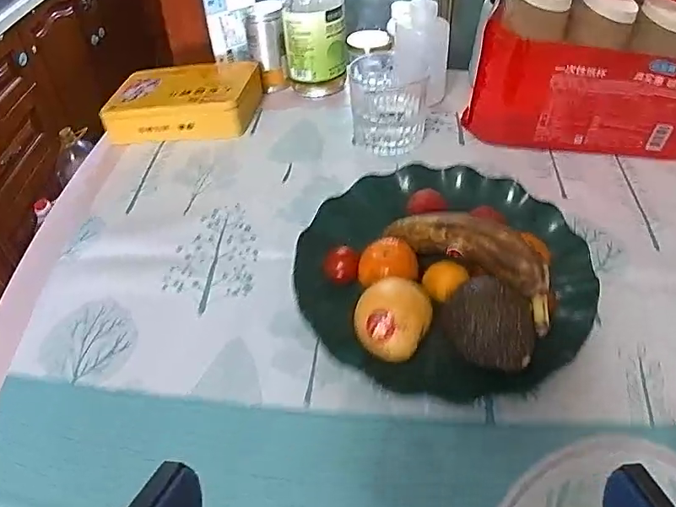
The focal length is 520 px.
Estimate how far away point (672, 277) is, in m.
0.437
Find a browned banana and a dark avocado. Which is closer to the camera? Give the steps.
Browned banana: at (467, 245), depth ≈ 37.4 cm
Dark avocado: at (489, 325), depth ≈ 33.5 cm
Comparison: 33.5 < 37.4
Answer: dark avocado
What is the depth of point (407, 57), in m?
0.532
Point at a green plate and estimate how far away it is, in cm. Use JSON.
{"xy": [573, 295], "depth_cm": 39.7}
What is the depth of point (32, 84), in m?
1.143
